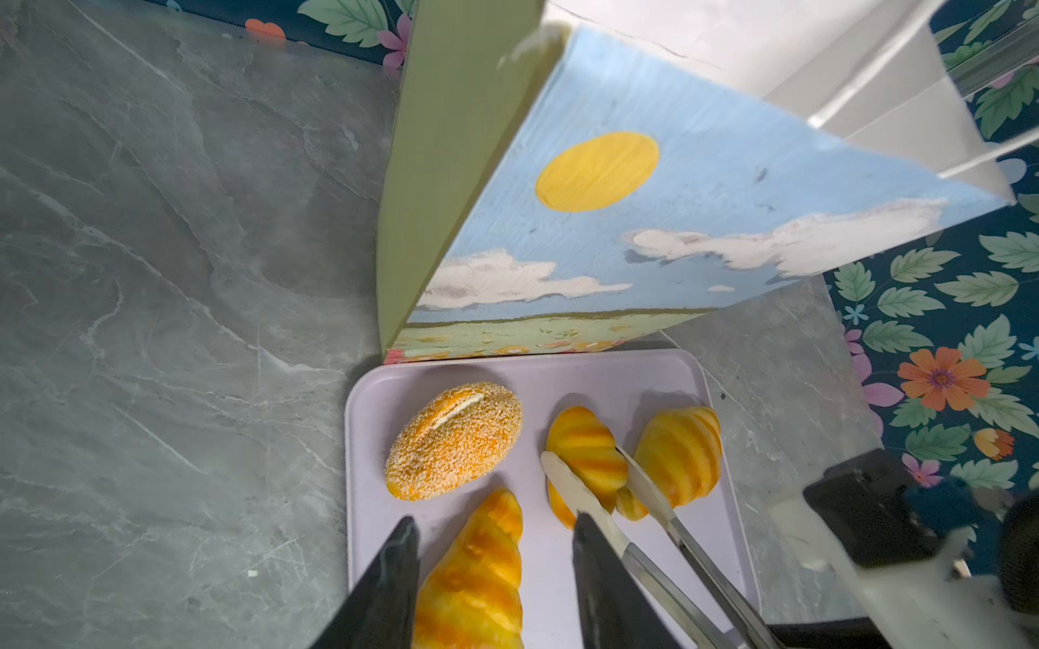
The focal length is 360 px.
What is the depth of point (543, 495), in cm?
31.5
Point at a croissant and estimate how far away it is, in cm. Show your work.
Location: (467, 607)
Opposite edges: (433, 568), (520, 568)
Size in the image = 520 - 433 = 87 px
Actual size ≈ 6.1 cm
Distance from the camera = focal length · actual size / size in the image = 360 · 6.1 / 87 = 25.2 cm
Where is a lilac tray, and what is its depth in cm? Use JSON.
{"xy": [625, 384], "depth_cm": 38.1}
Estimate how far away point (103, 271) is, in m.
0.239
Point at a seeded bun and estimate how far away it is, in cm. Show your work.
Location: (456, 440)
Opposite edges: (421, 411), (482, 475)
Size in the image = √((482 - 421)² + (475 - 411)²) = 88 px
Actual size ≈ 6.0 cm
Distance from the camera = focal length · actual size / size in the image = 360 · 6.0 / 88 = 24.5 cm
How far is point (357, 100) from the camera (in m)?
0.348
